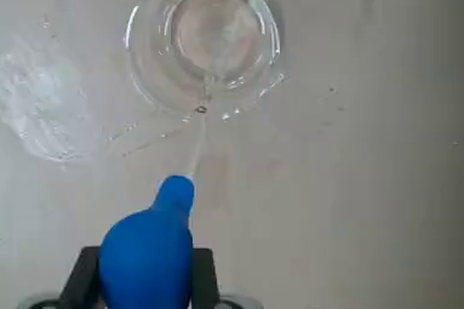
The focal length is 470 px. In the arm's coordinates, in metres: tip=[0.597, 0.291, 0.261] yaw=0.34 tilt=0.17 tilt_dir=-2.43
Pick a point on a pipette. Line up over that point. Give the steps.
Pipette: at (147, 270)
Spot straight below the gripper: (149, 269)
Gap right in the image ≈ 0.005 m
Gap up in the image ≈ 0.011 m
Image right, in the arm's axes = (cos(yaw), sin(yaw)) = (cos(0.34), sin(0.34)) = (0.943, 0.333)
Image up, in the arm's axes = (-sin(yaw), cos(yaw)) = (-0.333, 0.943)
Move = gap right × image right + gap up × image up = 0.005 × (0.943, 0.333) + 0.011 × (-0.333, 0.943) = (0.001, 0.012) m
Goal = tip + move = (0.597, 0.291) + (0.001, 0.012) = (0.598, 0.303) m
Distance to move = √(0.001² + 0.012²) = 0.012 m
Lined up already (within 0.02 m)? 0.012 < 0.02, so yes
